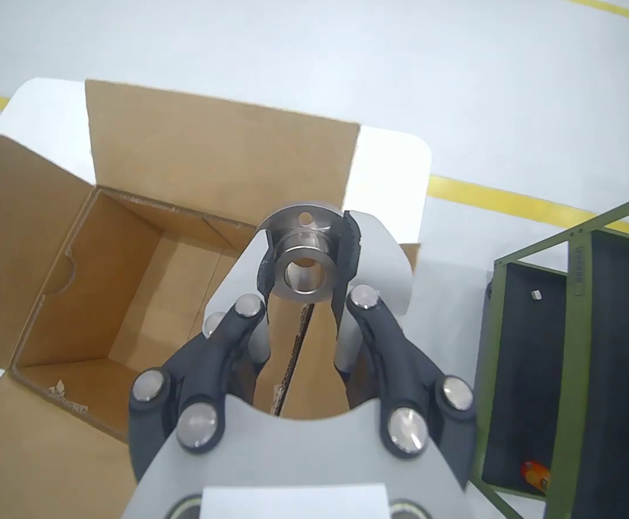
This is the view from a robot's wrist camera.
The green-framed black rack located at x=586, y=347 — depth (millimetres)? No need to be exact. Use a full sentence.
The z-distance from the camera to the green-framed black rack located at x=586, y=347 is 526 millimeters.
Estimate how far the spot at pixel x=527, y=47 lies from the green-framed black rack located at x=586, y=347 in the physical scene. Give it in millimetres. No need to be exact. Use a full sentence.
From the green-framed black rack located at x=586, y=347 to the spot at pixel x=527, y=47 it is 1554 millimeters.
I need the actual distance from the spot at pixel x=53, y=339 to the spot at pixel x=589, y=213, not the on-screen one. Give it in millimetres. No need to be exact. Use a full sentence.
The estimated distance from the spot at pixel x=589, y=213 to the spot at pixel x=53, y=339 is 1655 millimeters.
